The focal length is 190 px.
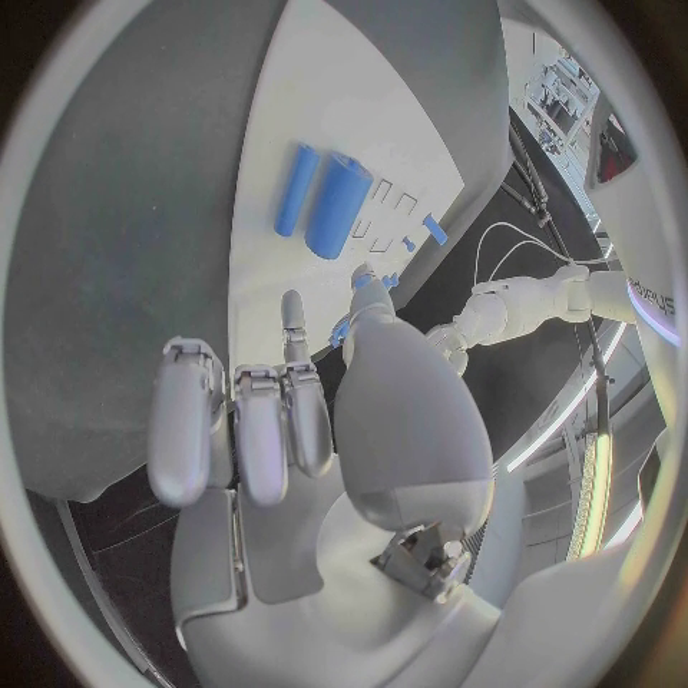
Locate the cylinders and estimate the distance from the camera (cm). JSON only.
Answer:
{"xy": [337, 204], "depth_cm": 11.5}

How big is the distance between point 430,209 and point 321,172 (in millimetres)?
231

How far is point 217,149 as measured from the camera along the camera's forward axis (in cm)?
6.7

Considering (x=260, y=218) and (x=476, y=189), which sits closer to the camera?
(x=260, y=218)

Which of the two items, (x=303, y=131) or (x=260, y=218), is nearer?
(x=303, y=131)

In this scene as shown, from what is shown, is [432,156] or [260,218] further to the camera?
[432,156]

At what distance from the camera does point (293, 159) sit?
0.096 meters

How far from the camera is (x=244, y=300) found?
6.33 inches

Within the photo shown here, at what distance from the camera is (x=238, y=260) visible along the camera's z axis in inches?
4.97

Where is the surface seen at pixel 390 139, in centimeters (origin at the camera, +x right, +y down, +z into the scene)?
(4.4, -13.4, 12.2)

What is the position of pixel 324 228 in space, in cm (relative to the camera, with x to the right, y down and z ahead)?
(-0.8, -6.5, 12.7)

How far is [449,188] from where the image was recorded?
9.72 inches

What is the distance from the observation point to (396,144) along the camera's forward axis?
0.422ft

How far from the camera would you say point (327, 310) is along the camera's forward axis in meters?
0.303

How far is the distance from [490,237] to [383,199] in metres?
0.694

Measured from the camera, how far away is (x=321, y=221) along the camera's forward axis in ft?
0.410

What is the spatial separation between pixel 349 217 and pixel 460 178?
285 mm

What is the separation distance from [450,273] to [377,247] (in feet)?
2.113
